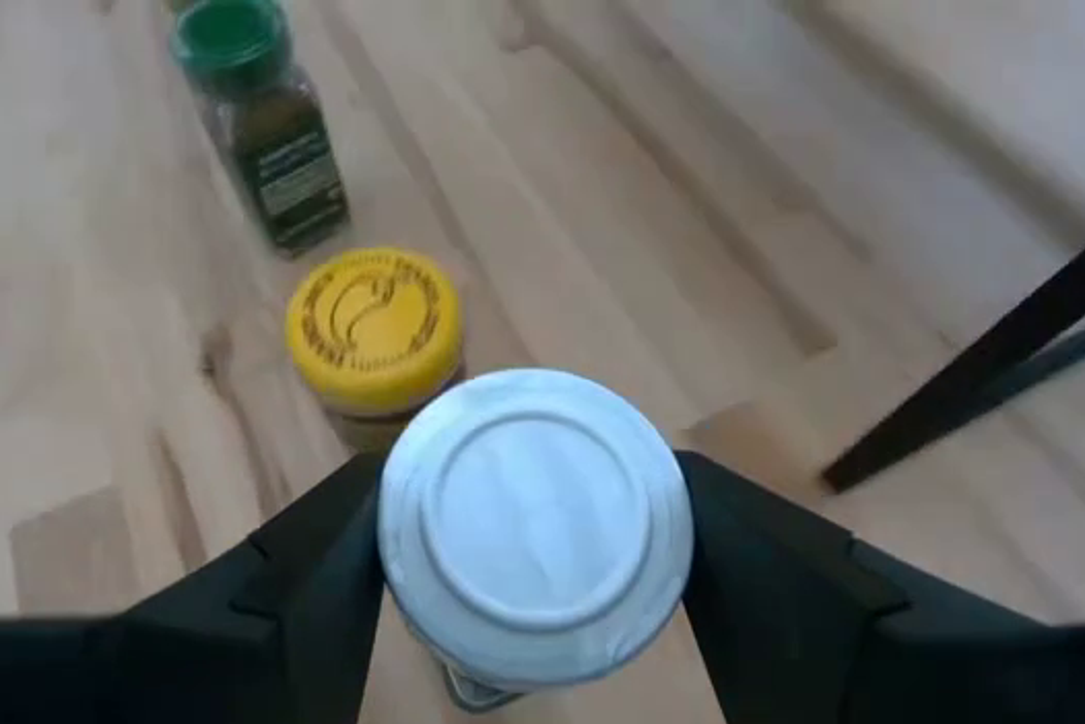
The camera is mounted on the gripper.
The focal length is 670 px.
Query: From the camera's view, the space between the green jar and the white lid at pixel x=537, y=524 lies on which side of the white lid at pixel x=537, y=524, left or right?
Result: left
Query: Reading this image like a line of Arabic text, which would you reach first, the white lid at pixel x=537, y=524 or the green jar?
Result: the white lid
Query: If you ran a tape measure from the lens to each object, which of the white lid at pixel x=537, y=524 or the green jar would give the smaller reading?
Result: the white lid
